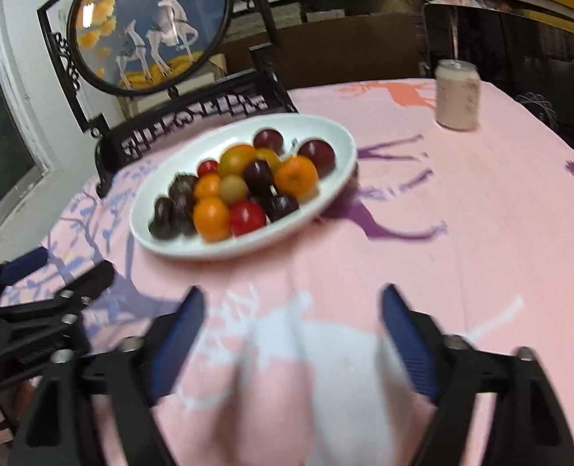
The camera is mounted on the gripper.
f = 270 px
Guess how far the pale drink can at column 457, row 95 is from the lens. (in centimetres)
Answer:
25.9 cm
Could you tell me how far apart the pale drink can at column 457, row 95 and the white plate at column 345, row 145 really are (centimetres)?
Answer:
17.6 cm
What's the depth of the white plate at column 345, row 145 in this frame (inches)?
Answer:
10.3 in
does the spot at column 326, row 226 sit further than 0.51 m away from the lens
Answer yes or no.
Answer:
No
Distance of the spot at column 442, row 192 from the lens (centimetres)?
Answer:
21.8 cm
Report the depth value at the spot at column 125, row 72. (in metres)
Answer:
0.346 m
